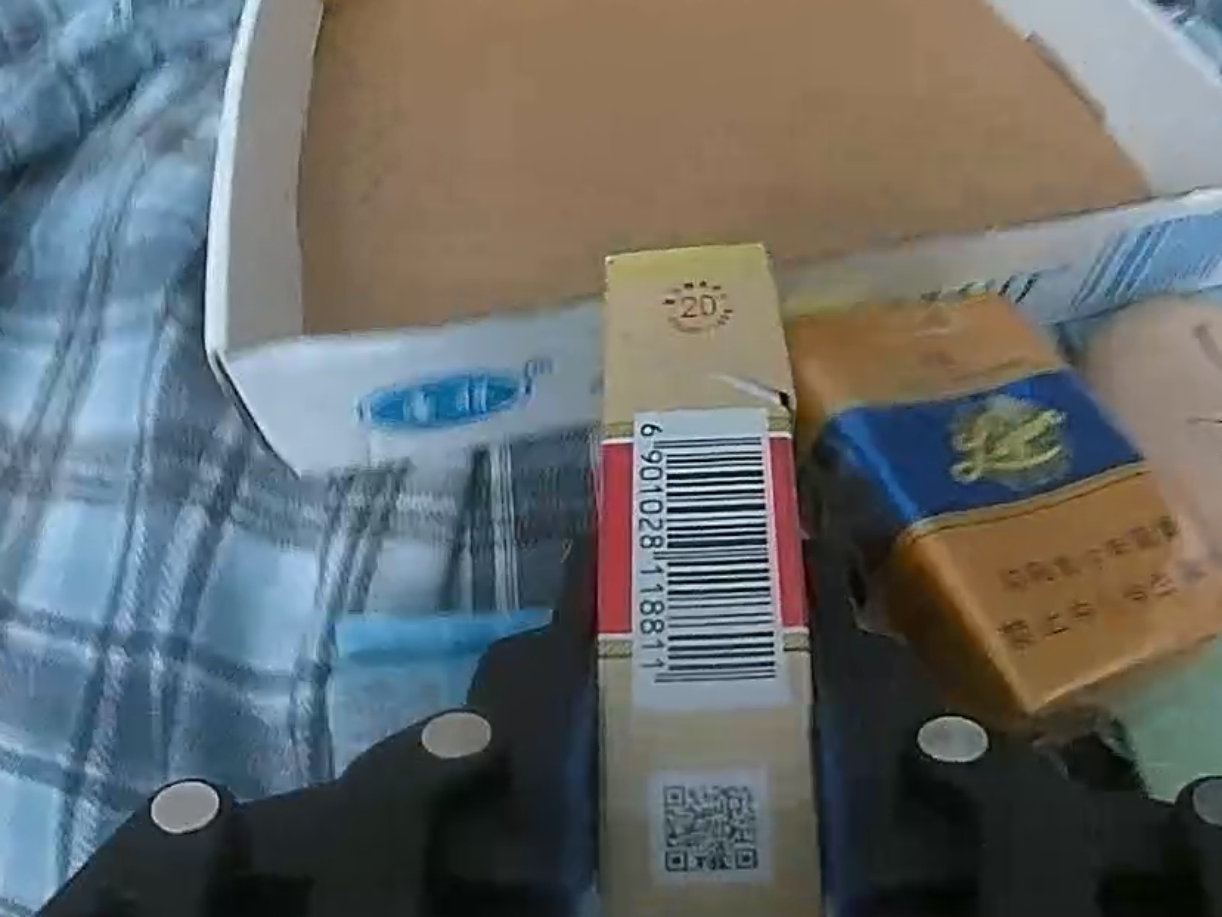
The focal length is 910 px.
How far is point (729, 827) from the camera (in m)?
0.081
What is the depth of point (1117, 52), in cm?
24.0
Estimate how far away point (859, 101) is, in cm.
25.0
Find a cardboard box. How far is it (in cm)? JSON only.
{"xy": [706, 849], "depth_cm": 8.0}
